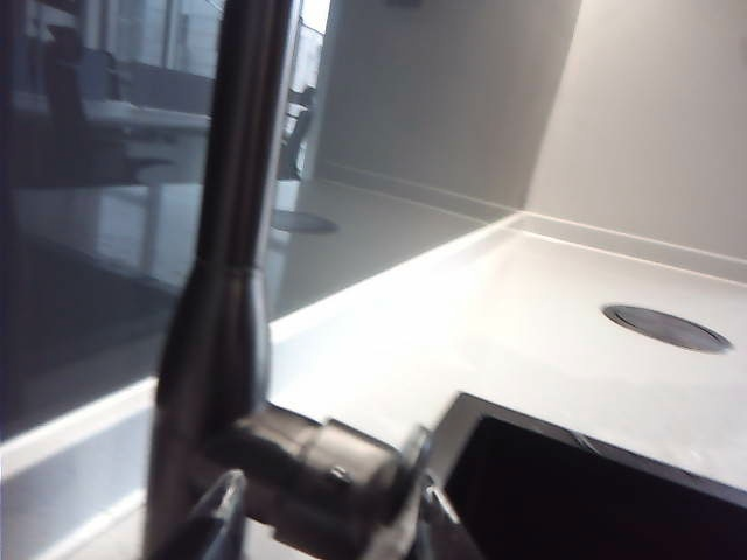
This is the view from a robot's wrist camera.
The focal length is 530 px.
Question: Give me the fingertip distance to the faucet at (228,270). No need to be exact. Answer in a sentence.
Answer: I'd put it at 10 centimeters.

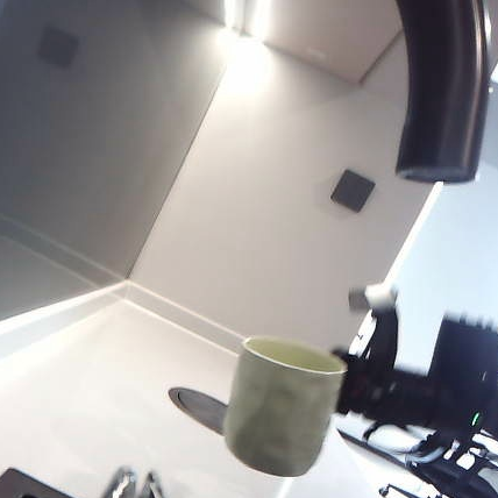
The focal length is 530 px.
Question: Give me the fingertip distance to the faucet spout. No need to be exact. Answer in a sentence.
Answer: I'd put it at 14 centimeters.

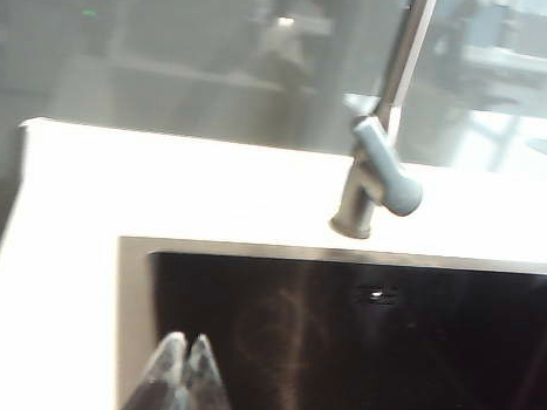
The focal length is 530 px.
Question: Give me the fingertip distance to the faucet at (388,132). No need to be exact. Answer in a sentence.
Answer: I'd put it at 45 centimeters.

